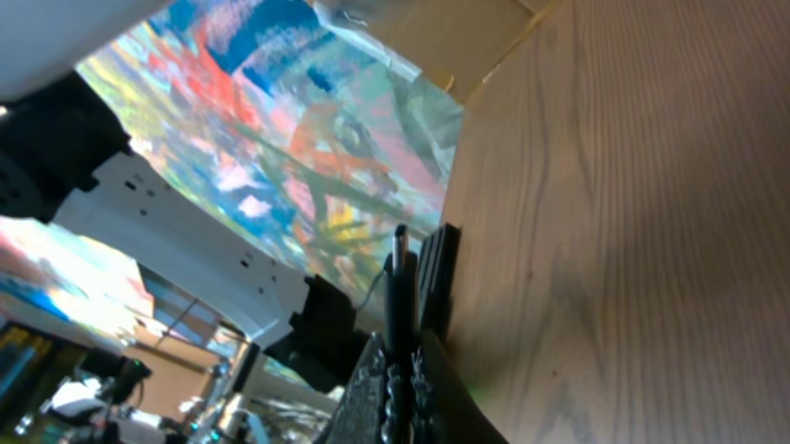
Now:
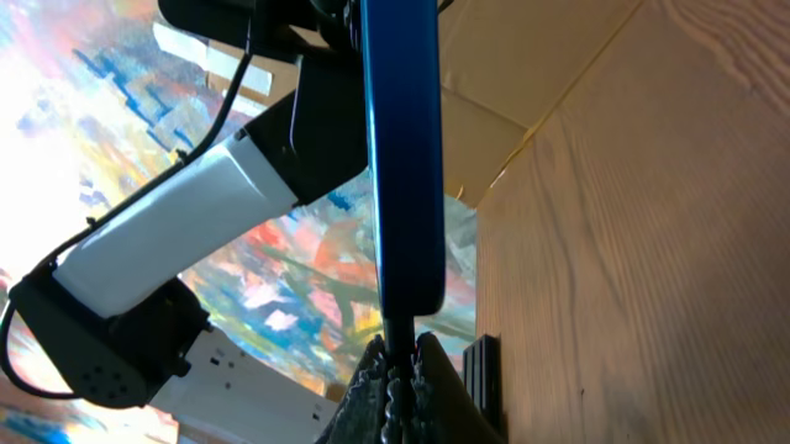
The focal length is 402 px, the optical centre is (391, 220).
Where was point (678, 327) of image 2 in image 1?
[645, 208]
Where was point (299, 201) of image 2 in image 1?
moved
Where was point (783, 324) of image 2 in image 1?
[761, 199]
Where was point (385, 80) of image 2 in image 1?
moved
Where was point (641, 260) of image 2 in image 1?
[623, 143]
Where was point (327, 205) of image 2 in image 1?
[307, 83]
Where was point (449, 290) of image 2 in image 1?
[426, 194]
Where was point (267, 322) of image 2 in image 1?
[240, 207]
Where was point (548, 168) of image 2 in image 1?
[547, 55]
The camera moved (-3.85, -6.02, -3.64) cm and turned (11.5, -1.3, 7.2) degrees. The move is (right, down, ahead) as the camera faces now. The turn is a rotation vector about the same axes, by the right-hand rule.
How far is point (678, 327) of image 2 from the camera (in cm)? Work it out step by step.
Match in image 1: (645, 208)
Lens distortion: small
Without the rotation = (645, 208) rotated by (-11.5, 1.3, -7.2) degrees = (661, 256)
Disparity in y = 256 − 327 = -71 px
Pixels from centre = 256 − 220 = 36 px
Depth = (focal length × move down − pixels from centre × move ahead) ÷ disparity = (402 × (-6.02) − 36 × (-3.64)) ÷ (-71) = (-2420.04 − (-131.04)) ÷ (-71) = -2289 ÷ (-71) = 32.2 cm
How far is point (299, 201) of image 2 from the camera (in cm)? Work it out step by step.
Match in image 1: it moved, so can't triangulate
Estimated depth ≈ 23.9 cm
